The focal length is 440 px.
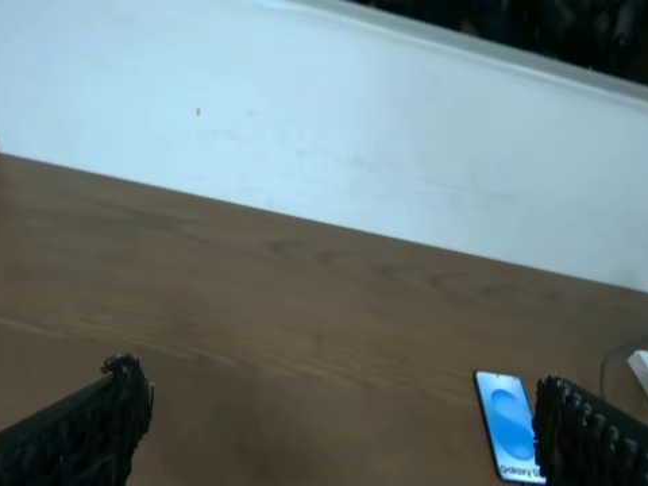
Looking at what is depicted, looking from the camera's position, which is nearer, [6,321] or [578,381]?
[6,321]

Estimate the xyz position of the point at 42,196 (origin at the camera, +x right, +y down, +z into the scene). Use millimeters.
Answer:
(-466, -77, 741)

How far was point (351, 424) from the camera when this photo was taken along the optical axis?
21.46 inches

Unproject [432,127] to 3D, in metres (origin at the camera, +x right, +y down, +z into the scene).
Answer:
(0.184, -0.195, 0.736)

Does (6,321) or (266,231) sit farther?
(266,231)

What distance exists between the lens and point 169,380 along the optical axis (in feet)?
1.771

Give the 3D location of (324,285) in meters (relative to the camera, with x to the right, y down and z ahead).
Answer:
(0.002, 0.070, 0.727)

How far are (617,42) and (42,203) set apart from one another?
3.327 ft

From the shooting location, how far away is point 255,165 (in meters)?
0.795

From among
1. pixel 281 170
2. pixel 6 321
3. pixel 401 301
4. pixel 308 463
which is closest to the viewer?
pixel 308 463

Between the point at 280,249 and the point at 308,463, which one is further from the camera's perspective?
the point at 280,249

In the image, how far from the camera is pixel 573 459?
0.081 m

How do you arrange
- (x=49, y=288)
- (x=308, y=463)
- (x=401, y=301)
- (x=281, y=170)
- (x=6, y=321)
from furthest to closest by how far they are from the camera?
(x=281, y=170), (x=401, y=301), (x=49, y=288), (x=6, y=321), (x=308, y=463)

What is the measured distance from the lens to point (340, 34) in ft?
2.150

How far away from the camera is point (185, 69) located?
0.696 meters

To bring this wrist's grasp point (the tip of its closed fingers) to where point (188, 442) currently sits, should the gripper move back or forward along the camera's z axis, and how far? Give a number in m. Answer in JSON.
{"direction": "forward", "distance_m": 0.393}

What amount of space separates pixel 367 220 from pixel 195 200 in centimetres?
32.8

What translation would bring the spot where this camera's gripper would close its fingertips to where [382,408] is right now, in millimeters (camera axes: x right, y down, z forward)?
(74, 184, 478)

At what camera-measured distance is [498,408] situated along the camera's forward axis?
60.6 centimetres

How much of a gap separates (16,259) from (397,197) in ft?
2.006

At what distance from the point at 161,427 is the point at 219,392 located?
0.246 ft

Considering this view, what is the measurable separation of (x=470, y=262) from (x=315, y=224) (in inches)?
12.60

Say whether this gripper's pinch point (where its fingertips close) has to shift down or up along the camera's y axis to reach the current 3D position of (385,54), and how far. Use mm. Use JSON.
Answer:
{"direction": "up", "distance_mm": 323}

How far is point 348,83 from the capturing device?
698 millimetres

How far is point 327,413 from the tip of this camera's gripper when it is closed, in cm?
48.9

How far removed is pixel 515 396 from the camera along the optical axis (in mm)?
628
